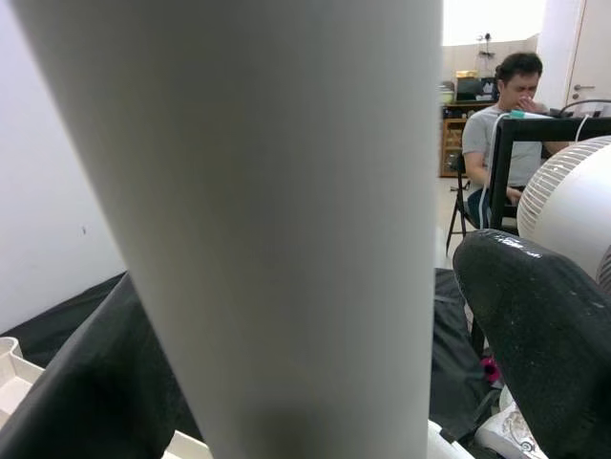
Estimate the true distance between point (567,394) and the leg at (277,220). [cm] Roughly is fine. Number only. 5
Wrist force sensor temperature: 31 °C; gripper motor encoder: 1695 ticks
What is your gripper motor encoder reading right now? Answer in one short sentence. My gripper motor encoder reads 1695 ticks.
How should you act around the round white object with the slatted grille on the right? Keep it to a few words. Keep your fingers out of the grille.
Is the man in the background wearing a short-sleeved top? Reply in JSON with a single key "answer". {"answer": "yes"}
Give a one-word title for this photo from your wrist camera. Obstructed
Depth to the leg at (277,220), please. [cm] Roughly is fine. Number only. 5
State how much farther from the camera point (53,252) is than point (567,394). [cm] Roughly is fine. Number only. 54
